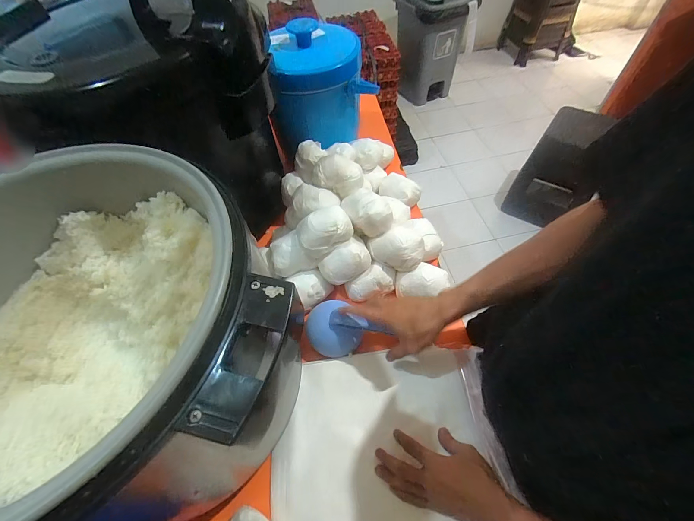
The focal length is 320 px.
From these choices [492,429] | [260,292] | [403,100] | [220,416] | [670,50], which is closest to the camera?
[220,416]

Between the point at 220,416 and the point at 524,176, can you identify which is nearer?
the point at 220,416

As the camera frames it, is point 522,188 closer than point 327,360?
No

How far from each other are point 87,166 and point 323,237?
310 millimetres

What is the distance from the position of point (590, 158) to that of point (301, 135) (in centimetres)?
179.7

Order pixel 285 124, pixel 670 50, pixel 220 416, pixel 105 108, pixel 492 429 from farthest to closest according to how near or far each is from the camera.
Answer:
pixel 670 50, pixel 285 124, pixel 105 108, pixel 492 429, pixel 220 416

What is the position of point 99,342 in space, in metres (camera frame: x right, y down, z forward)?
(-0.334, 0.111, 0.427)

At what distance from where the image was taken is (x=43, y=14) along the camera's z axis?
1.618 feet

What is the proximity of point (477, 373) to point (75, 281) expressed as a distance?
578mm

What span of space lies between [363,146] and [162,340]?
0.537 m

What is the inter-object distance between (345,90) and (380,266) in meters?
0.369

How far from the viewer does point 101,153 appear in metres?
0.350

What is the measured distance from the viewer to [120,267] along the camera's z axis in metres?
0.412

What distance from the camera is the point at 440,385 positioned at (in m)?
0.488

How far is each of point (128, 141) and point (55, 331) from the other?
32.2 centimetres

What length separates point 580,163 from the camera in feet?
5.741

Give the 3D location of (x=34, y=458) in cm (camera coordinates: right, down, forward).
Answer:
(-32.2, 20.3, 32.6)

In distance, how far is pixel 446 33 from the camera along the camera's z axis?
2231 millimetres

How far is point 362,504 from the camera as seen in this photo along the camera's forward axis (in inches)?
16.60

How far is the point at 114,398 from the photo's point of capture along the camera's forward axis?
381mm

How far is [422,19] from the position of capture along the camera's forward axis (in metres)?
1.983

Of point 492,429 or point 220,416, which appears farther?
point 492,429

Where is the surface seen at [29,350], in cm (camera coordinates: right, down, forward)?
(-40.1, 11.3, 39.9)
